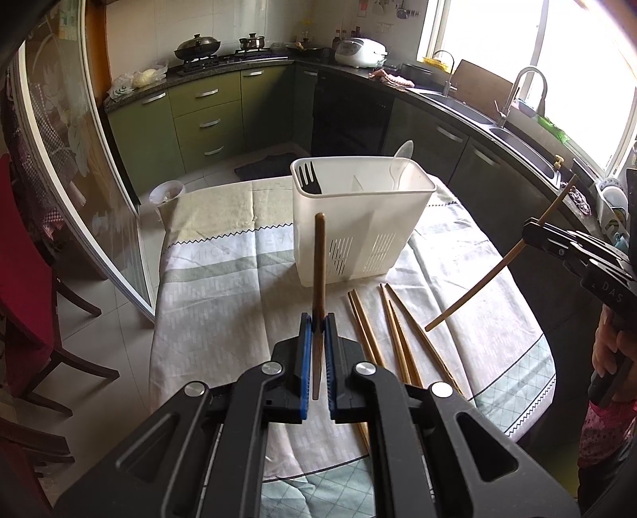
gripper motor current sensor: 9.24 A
how far away is the dark chopstick located at column 319, row 279 from the camera in this shot
Tell me briefly. Answer: 11.8 cm from the camera.
Tell me the distance between the camera and the clothed table located at column 223, row 319. Tell me briefly. Answer: About 28.8 cm from the camera.
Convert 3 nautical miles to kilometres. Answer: Three nautical miles is 5.556 kilometres.
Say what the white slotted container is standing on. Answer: The cloth-covered table
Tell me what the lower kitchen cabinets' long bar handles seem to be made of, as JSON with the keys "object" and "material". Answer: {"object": "cabinet handles", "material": "metal"}
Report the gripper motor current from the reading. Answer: 9.24 A
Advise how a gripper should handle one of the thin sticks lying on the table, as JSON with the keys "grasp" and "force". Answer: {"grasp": "close the jaws across its thin width, near the middle", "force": "gentle but firm enough to stop it rolling or slipping"}
